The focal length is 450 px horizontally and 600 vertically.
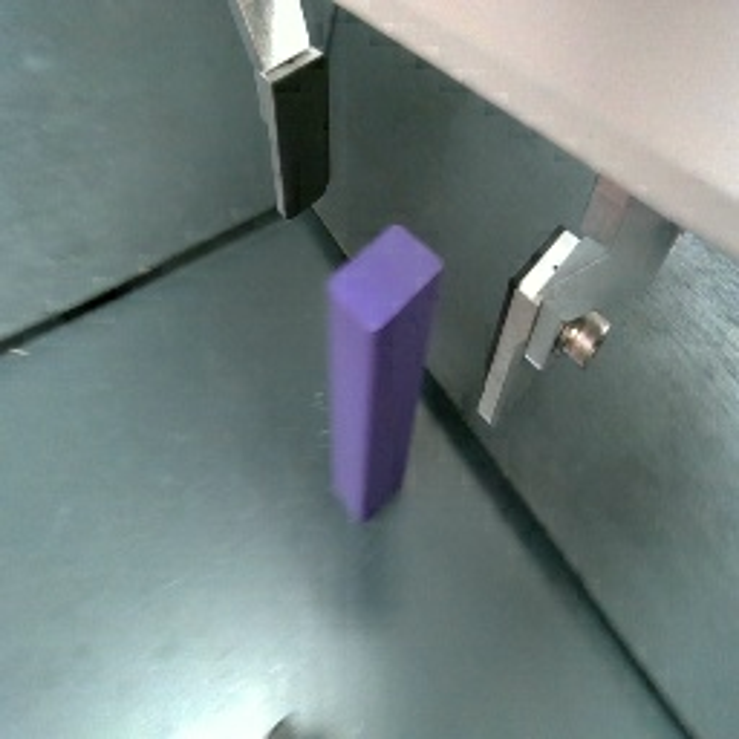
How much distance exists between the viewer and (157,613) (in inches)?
7.32

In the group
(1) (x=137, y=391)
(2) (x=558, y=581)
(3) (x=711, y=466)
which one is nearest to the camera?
(3) (x=711, y=466)

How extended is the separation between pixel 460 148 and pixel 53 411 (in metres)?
0.234

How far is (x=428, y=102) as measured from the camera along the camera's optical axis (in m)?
0.251

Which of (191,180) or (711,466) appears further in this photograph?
(191,180)

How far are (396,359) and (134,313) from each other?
186 millimetres

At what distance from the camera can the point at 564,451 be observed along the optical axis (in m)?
0.195

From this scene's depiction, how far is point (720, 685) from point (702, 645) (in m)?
0.010

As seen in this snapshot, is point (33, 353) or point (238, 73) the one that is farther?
point (238, 73)

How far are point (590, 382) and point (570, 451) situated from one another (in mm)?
24

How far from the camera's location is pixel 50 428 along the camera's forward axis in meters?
0.224

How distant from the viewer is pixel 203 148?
276mm

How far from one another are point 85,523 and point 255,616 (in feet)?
0.282

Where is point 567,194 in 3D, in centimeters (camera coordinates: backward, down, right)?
(-20.5, -6.1, 9.4)

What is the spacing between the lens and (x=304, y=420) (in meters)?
0.232

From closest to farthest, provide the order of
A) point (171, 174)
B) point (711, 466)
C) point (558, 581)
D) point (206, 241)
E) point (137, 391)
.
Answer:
point (711, 466), point (558, 581), point (137, 391), point (171, 174), point (206, 241)

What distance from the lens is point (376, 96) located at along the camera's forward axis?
27.3 cm

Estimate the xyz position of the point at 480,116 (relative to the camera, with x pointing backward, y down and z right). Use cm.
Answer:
(-23.3, -9.9, 6.2)

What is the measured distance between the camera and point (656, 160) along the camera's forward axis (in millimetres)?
58

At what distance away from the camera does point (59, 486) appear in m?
0.210

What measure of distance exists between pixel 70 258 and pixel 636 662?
315 millimetres

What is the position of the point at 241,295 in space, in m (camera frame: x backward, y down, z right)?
(-0.272, -0.035, -0.072)

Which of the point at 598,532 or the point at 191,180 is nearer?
the point at 598,532
